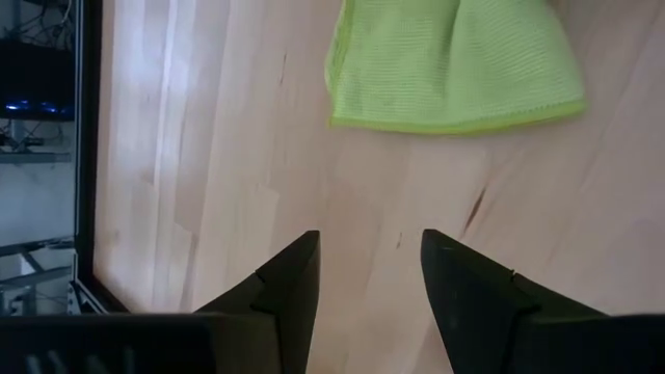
How far does the camera sit from the spot at pixel (41, 218)? [centimeters]
314.6 cm
If I'm looking through this camera, how far away is the spot at pixel (192, 131)? [centimeters]
33.1 cm
i need the depth for the spot at pixel (451, 196)
[centimeters]
19.7 cm
Give the depth of the spot at pixel (544, 91) relative to the camera. [centimeters]
16.6 cm
Report the depth value at the spot at pixel (452, 194). [centimeters]
19.6 cm
From the camera, how far is the spot at pixel (195, 296)? [centimeters]
35.5 cm
